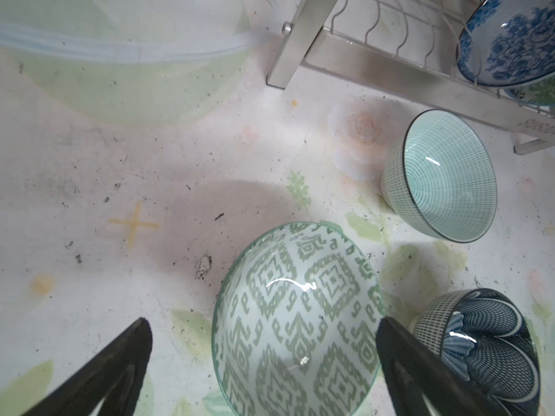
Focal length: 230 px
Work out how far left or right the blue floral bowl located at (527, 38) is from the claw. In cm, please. Right by 30.7 centimetres
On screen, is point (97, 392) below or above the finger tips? Below
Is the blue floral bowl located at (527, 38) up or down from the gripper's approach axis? Up
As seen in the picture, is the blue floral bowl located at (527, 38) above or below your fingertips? Above
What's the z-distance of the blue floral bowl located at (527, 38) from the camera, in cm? 27.0 centimetres
